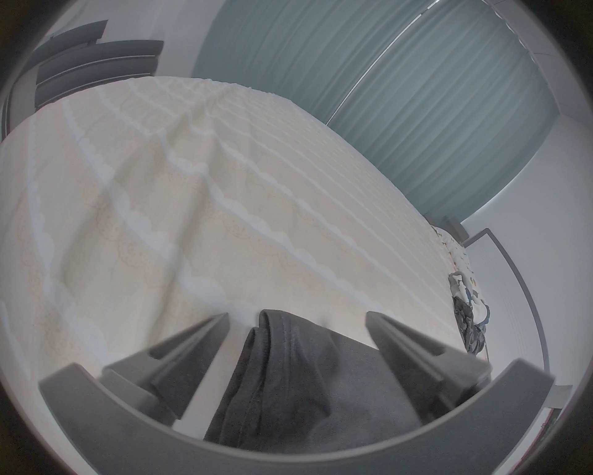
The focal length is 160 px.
Question: Out of the spot at (x=387, y=165) and the spot at (x=359, y=292), which one is the farther away?
Answer: the spot at (x=387, y=165)

Question: Out of the spot at (x=210, y=180) and the spot at (x=323, y=150), which one is the farther away?
Answer: the spot at (x=323, y=150)

Question: Out of the spot at (x=295, y=206) and the spot at (x=411, y=245), which one is the farther away?
Answer: the spot at (x=411, y=245)

Question: Measure the straight-line distance from the spot at (x=295, y=206) to the spot at (x=359, y=292). Roughly is fine.
Answer: roughly 5 inches

Question: Looking at this photo, what's the depth of the spot at (x=425, y=303)? Roughly is fine.
Answer: roughly 11 inches

Question: What's the straight distance from the spot at (x=411, y=245) over to the spot at (x=387, y=165)? Roughly is fine.
Answer: roughly 45 inches

